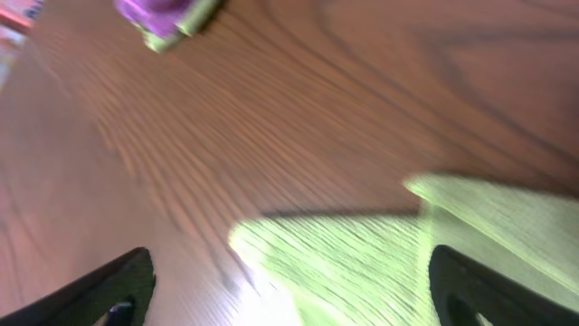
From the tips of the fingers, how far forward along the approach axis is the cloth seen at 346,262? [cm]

8.5

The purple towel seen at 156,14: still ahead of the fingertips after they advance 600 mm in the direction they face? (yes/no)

no

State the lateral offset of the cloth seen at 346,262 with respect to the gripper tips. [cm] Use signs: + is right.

4.1

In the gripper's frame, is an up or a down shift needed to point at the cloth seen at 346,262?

down

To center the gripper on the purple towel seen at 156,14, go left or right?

left

